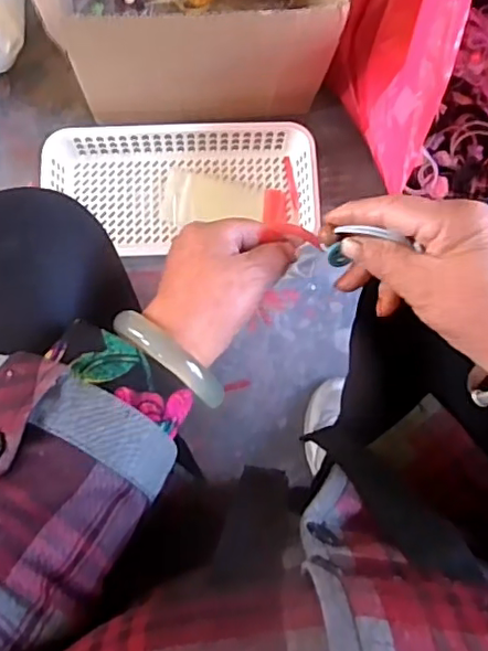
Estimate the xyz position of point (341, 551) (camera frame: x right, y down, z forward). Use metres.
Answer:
(0.046, 0.103, 0.324)

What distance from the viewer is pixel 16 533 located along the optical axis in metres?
0.298

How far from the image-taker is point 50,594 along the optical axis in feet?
1.006

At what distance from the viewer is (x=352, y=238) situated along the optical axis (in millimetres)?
357

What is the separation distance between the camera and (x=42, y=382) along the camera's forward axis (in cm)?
31.6

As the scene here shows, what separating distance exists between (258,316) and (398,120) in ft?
1.326

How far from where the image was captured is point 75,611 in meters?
0.320

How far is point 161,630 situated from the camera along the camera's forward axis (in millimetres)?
261

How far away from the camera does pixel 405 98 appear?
18.07 inches

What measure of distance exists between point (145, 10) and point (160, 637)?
0.523m

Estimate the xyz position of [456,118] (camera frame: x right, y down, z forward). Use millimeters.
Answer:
(198, -197, 578)

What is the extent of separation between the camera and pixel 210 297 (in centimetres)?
34.3

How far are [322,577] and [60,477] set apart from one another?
12.7cm

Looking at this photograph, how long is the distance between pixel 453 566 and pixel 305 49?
39.6cm

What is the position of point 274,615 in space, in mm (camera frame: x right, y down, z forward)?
(11, 106, 260)

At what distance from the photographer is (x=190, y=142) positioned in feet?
2.067
